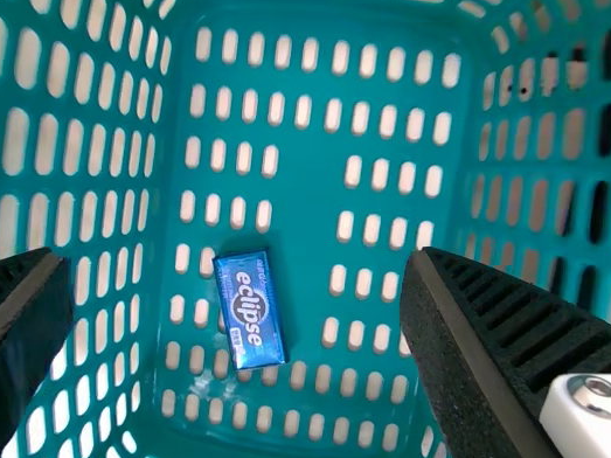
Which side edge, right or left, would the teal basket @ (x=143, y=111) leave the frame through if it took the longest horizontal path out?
Right
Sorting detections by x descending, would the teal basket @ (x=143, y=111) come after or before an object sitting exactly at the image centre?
After
